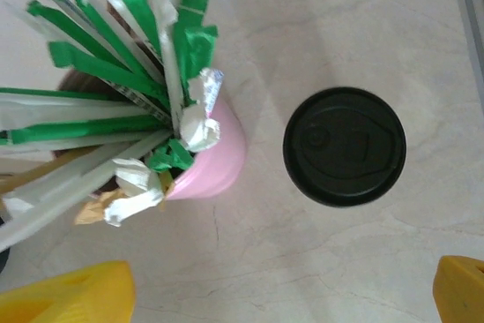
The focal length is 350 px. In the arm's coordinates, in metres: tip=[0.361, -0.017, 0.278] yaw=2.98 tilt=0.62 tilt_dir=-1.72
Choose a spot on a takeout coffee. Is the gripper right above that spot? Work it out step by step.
Takeout coffee: pixel (344, 146)
Going straight down, the gripper lands at: (283, 225)
Gap right in the image ~ 0.043 m
Gap up in the image ~ 0.060 m
Image right, in the arm's axes = (cos(yaw), sin(yaw)) = (cos(2.98), sin(2.98)) = (-0.987, 0.161)
Image up, in the arm's axes = (-sin(yaw), cos(yaw)) = (-0.161, -0.987)
Move = gap right * image right + gap up * image up = 0.043 * (-0.987, 0.161) + 0.060 * (-0.161, -0.987) = (-0.052, -0.052) m
New position = tip + move = (0.361, -0.017) + (-0.052, -0.052) = (0.309, -0.069) m
Length of the move = sqrt((-0.052)**2 + (-0.052)**2) = 0.074 m
Lined up (within 0.02 m)? 0.074 >= 0.02, so no
